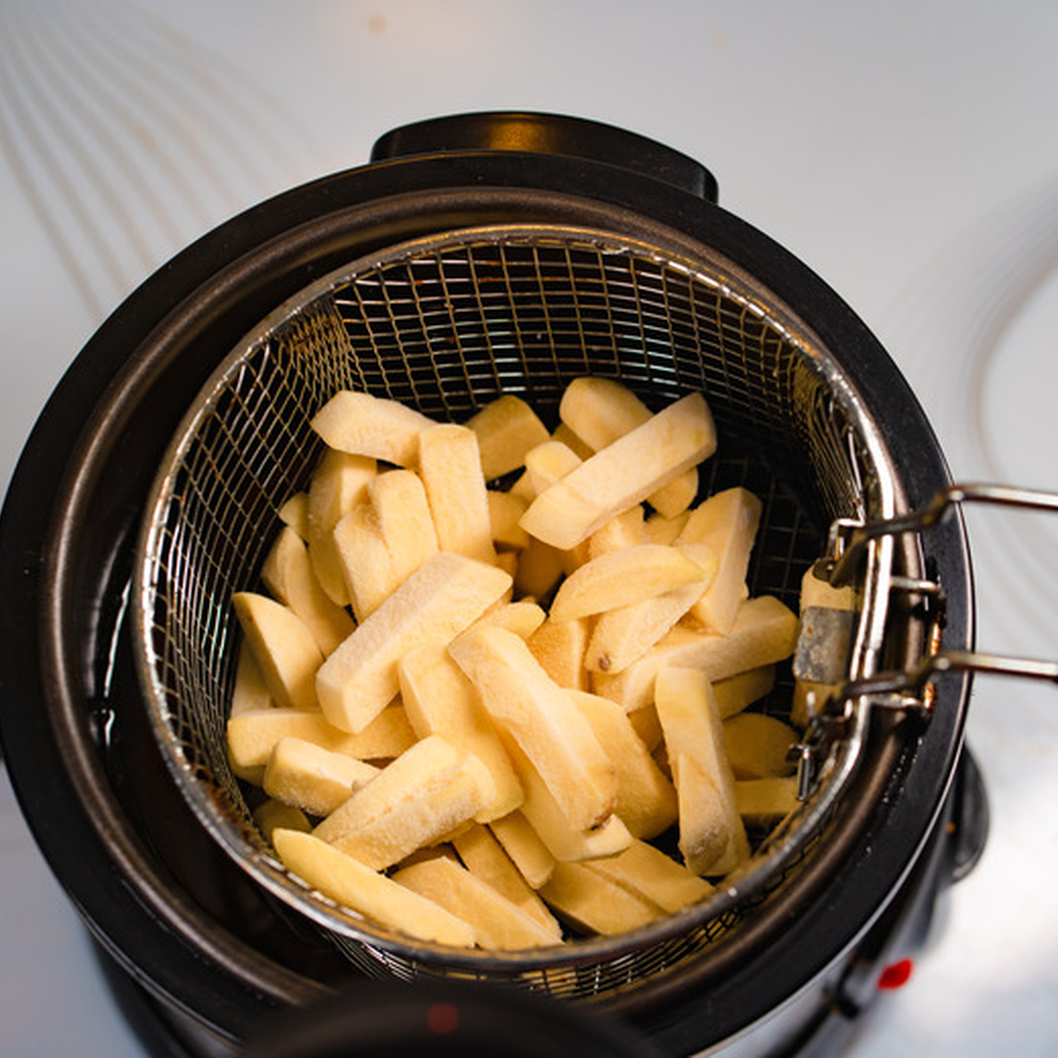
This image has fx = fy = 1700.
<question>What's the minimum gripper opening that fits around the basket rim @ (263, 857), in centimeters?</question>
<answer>Around 16.1 centimeters.</answer>
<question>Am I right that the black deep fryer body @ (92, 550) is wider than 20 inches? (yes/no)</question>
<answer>No.</answer>
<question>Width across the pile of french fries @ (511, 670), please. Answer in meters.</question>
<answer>Around 0.143 meters.</answer>
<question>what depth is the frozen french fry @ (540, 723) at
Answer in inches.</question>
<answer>Around 15.6 inches.</answer>
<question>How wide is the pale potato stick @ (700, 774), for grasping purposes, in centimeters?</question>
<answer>Around 1.4 centimeters.</answer>
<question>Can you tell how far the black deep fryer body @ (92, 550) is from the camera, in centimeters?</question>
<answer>Around 40.6 centimeters.</answer>
